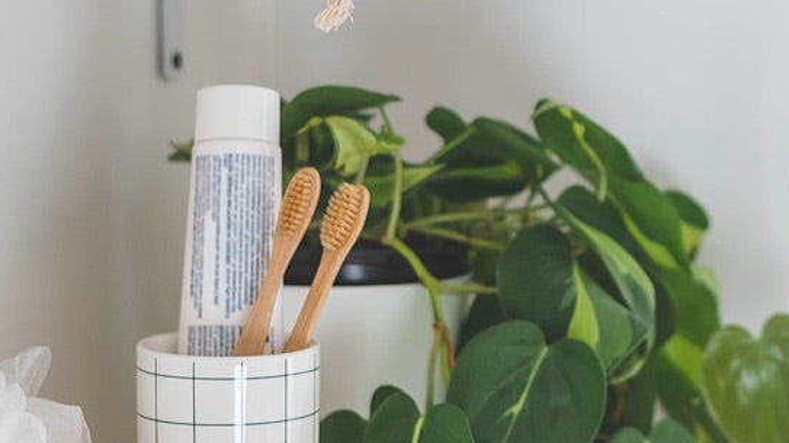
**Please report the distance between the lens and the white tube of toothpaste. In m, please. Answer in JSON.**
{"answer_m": 1.27}

